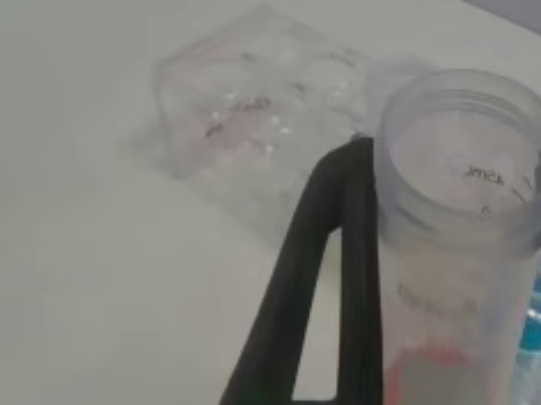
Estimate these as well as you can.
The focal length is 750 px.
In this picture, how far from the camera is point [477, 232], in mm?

105 mm

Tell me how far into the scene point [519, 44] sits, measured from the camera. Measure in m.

0.49 m

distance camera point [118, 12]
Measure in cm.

55 cm

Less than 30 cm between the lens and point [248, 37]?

no

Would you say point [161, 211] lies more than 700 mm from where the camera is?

no

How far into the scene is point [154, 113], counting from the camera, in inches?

18 in

